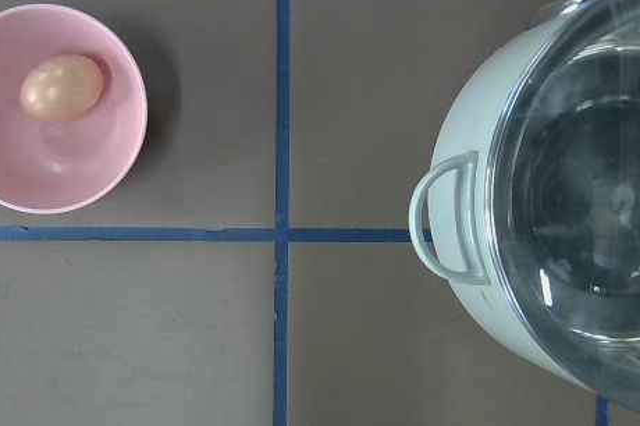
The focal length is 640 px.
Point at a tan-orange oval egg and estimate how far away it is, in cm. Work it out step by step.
Location: (64, 85)
Opposite edges: (21, 87), (102, 87)
Apparent size = 102 - 21 = 81 px
True size ≈ 5.3 cm
Depth = focal length × true size / apparent size = 640 × 5.3 / 81 = 41.9 cm
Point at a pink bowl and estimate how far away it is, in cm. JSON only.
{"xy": [28, 163], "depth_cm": 45.6}
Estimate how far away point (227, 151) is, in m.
0.471
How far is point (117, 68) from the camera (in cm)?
44.2
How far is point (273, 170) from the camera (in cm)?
47.1
